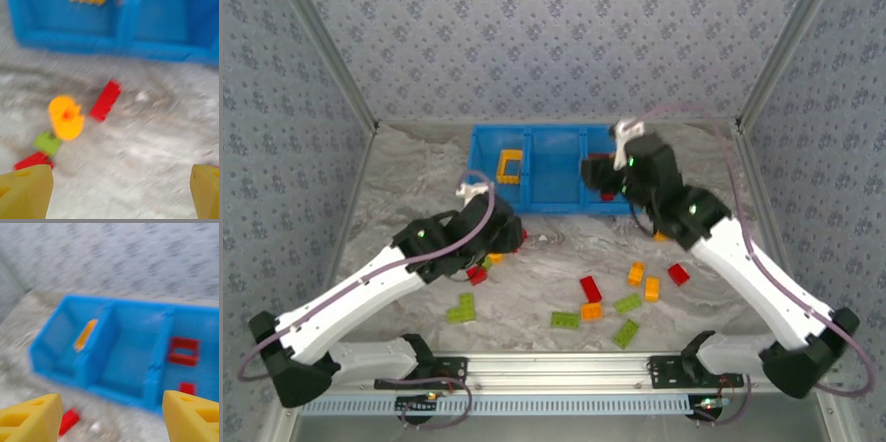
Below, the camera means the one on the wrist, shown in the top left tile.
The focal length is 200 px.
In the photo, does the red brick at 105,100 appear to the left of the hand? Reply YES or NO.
YES

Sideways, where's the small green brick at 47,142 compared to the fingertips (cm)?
Left: 9.8 centimetres

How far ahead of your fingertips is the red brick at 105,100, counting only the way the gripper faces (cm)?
20.2 centimetres

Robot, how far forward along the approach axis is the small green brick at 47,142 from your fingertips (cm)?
15.0 centimetres

